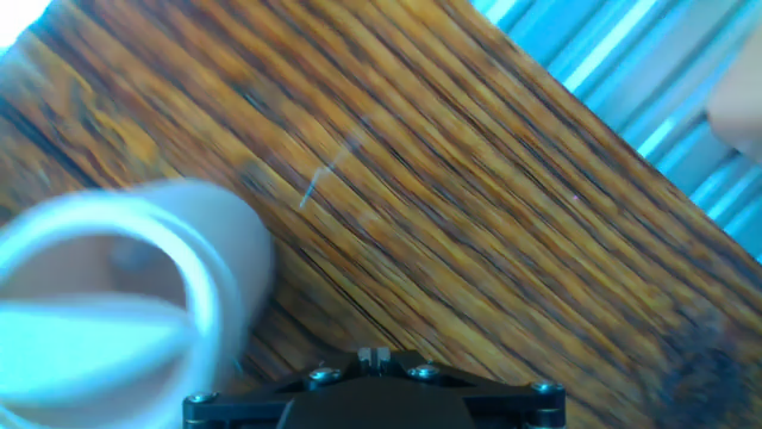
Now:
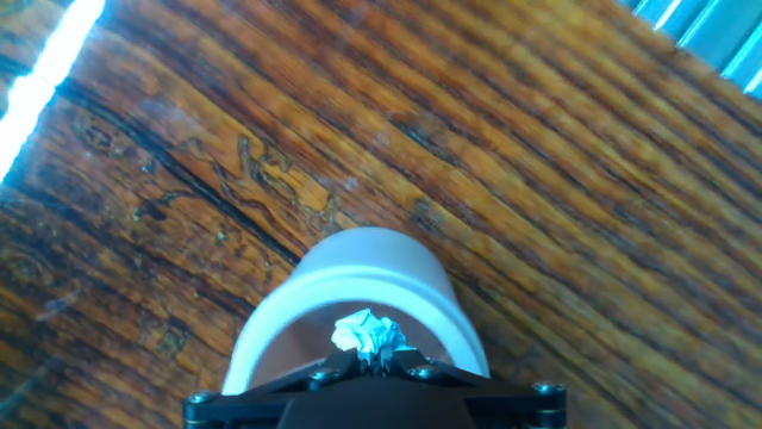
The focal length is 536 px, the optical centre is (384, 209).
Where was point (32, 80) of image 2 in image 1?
out of view
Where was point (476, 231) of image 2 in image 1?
[303, 195]
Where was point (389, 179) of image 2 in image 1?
[220, 137]
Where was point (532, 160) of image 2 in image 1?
[361, 133]
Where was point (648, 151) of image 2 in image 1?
[469, 136]
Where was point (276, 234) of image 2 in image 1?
[100, 179]
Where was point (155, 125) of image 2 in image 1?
out of view
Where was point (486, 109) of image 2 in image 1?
[320, 78]
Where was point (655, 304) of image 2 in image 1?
[466, 278]
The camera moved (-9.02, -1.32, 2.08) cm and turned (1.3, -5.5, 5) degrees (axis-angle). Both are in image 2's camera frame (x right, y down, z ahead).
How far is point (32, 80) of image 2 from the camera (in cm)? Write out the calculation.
In image 1: out of view, so can't triangulate
Depth ≈ 39.2 cm
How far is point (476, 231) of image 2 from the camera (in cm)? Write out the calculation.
In image 1: (303, 195)
Lens distortion: small
Corrected for the turn = (303, 195) rotated by (-1.3, 5.5, -5) degrees = (355, 212)
Parallax in x = 355 − 476 = -121 px
Pixels from centre = 355 − 384 = -29 px
Depth = (focal length × move right − pixels from centre × move ahead) / parallax = (536 × (-9.02) − (-29) × 2.08) / (-121) = (-4834.72 − (-60.32)) / (-121) = -4774.4 / (-121) = 39.5 cm
